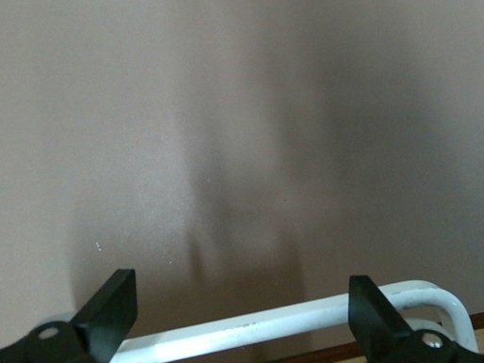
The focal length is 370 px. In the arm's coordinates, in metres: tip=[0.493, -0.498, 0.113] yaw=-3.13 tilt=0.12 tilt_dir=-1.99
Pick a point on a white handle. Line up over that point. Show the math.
White handle: at (292, 319)
Going straight down, the gripper lands at: (246, 224)
Gap right in the picture: about 0.020 m
Gap up in the picture: about -0.010 m
Picture right, in the arm's axes = (cos(yaw), sin(yaw)) = (cos(-3.13), sin(-3.13)) = (-1.000, -0.012)
Picture up, in the arm's axes = (-sin(yaw), cos(yaw)) = (0.012, -1.000)
Move = gap right * picture right + gap up * picture up = 0.020 * (-1.000, -0.012) + (-0.010) * (0.012, -1.000) = (-0.020, 0.010) m
Goal = tip + move = (0.493, -0.498) + (-0.020, 0.010) = (0.473, -0.488) m
Distance to move = sqrt((-0.020)^2 + 0.010^2) = 0.022 m
Lined up to begin with (within 0.02 m)? 0.022 >= 0.02, so no
